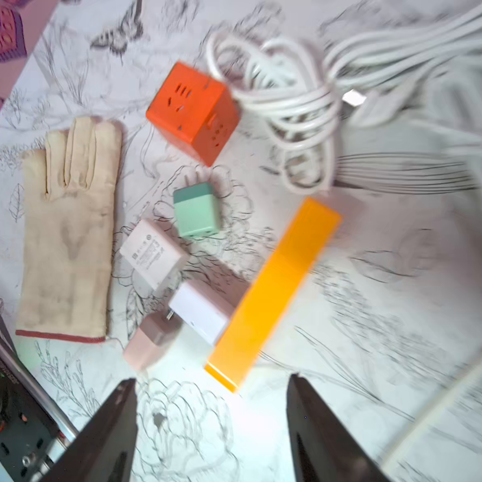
* **the orange strip located at (x=261, y=309) width estimate:** 0.03m
* **the orange strip located at (x=261, y=309) end-to-end length:** 0.15m
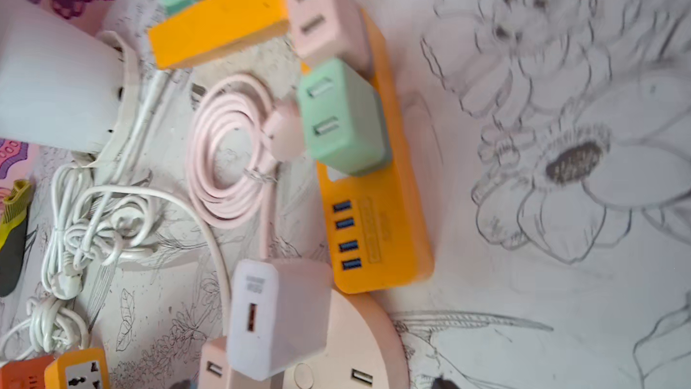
* **the white charger located at (x=281, y=291) width estimate:** 0.06m
